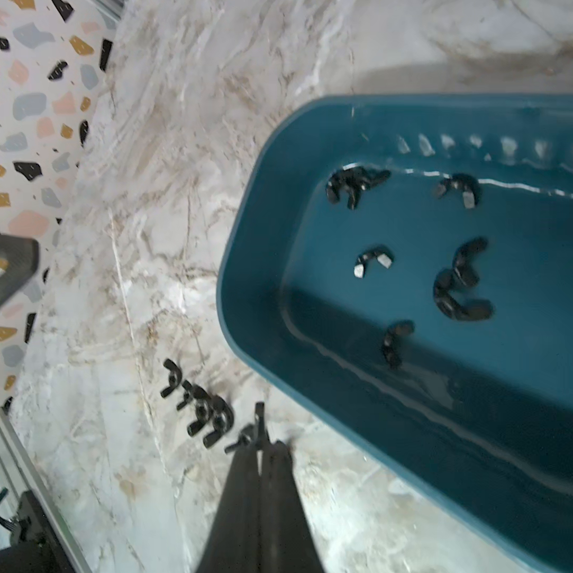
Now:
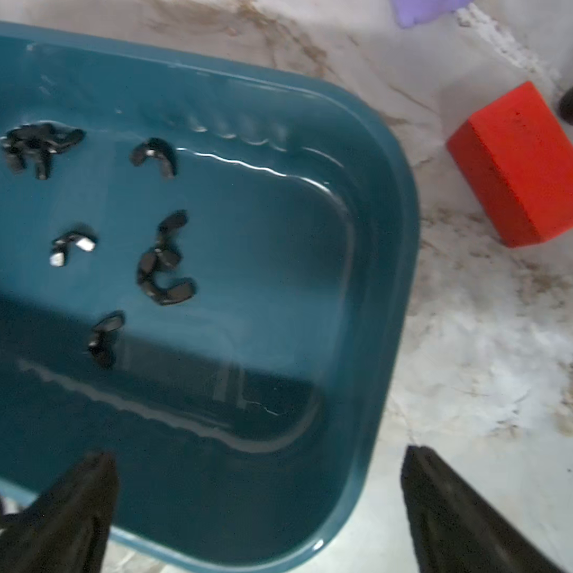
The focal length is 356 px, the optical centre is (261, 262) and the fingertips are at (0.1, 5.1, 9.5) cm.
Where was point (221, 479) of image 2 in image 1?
[525, 505]
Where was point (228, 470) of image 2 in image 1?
[531, 498]
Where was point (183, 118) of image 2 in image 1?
[495, 153]
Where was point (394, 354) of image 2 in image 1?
out of view
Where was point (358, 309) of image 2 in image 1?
out of view
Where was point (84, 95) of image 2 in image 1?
[396, 142]
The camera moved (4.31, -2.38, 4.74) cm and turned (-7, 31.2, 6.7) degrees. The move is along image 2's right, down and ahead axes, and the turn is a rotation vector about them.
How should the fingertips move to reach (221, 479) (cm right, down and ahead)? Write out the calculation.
Same point in image 1: (525, 505)
Lens distortion: small
Without the rotation = (525, 505) rotated by (7, -31.2, -6.7) degrees = (304, 392)
Disparity in y = 392 − 479 = -87 px
Pixels from centre = 392 − 262 = 130 px
Depth = (focal length × move down − pixels from centre × move ahead) / disparity = (356 × (-2.38) − 130 × 4.74) / (-87) = (-847.28 − 616.2) / (-87) = -1463.48 / (-87) = 16.8 cm
Right of the camera ≈ -1.8 cm
Down from the camera ≈ 9.5 cm
Offset = (right, down, depth) − fingertips = (-1.8, 9.5, 16.8) − (0.1, 5.1, 9.5) = (-1.9, 4.4, 7.3) cm
Would the fingertips close on that exact spot? no
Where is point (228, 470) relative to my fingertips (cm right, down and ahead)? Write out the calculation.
Same point in image 1: (531, 498)
Lens distortion: small
Without the rotation = (531, 498) rotated by (7, -31.2, -6.7) degrees = (307, 385)
Disparity in y = 385 − 470 = -85 px
Pixels from centre = 385 − 262 = 123 px
Depth = (focal length × move down − pixels from centre × move ahead) / disparity = (356 × (-2.38) − 123 × 4.74) / (-85) = (-847.28 − 583.02) / (-85) = -1430.3 / (-85) = 16.8 cm
Right of the camera ≈ -1.5 cm
Down from the camera ≈ 9.1 cm
Offset = (right, down, depth) − fingertips = (-1.5, 9.1, 16.8) − (0.1, 5.1, 9.5) = (-1.6, 4.0, 7.3) cm
Would the fingertips close on that exact spot? no
